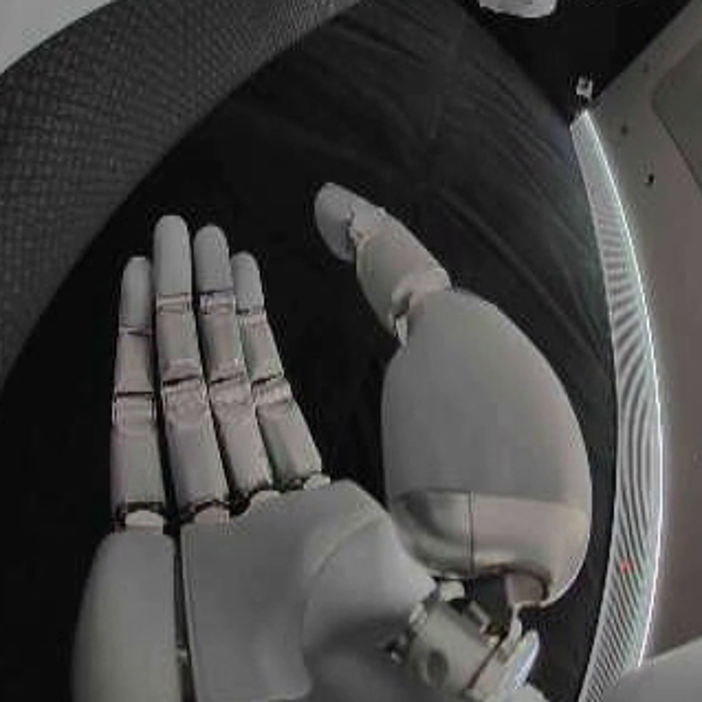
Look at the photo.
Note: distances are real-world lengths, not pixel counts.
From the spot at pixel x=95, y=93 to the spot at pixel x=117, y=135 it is 44 millimeters.
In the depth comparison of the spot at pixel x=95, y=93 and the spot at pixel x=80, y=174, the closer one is the spot at pixel x=95, y=93.
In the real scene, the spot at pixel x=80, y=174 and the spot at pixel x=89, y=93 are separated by 52 millimeters, point to point.
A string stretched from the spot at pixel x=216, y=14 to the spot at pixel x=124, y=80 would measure 106 millimeters.
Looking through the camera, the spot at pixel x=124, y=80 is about 133 millimeters away.
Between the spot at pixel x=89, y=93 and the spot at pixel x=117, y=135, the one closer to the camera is the spot at pixel x=89, y=93.
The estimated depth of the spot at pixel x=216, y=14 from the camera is 175 millimeters.
